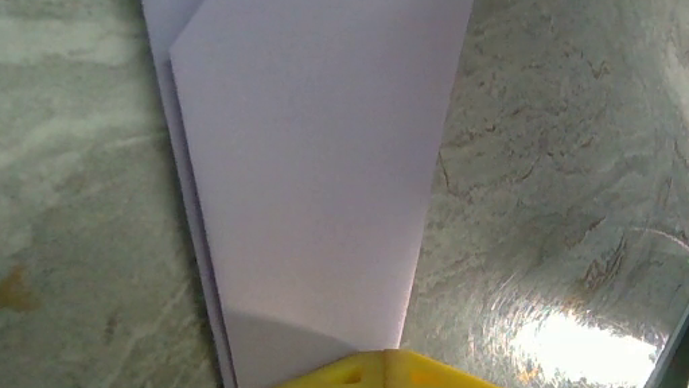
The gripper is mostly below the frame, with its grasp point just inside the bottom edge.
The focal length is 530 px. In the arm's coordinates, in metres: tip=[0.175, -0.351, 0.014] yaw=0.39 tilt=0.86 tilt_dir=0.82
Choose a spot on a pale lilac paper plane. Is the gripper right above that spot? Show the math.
Pale lilac paper plane: pixel (316, 59)
Going straight down, the gripper lands at: (364, 374)
Gap right in the image ≈ -0.012 m
Gap up in the image ≈ 0.055 m
Image right, in the arm's axes = (cos(yaw), sin(yaw)) = (cos(0.39), sin(0.39)) = (0.925, 0.380)
Image up, in the arm's axes = (-sin(yaw), cos(yaw)) = (-0.380, 0.925)
Move = gap right · image right + gap up · image up = -0.012 · (0.925, 0.380) + 0.055 · (-0.380, 0.925) = (-0.032, 0.046) m
Target = tip + move = (0.175, -0.351) + (-0.032, 0.046) = (0.143, -0.305) m
Length of the move = √((-0.032)² + 0.046²) = 0.056 m
Lined up (within 0.02 m)? 0.056 ≥ 0.02, so no
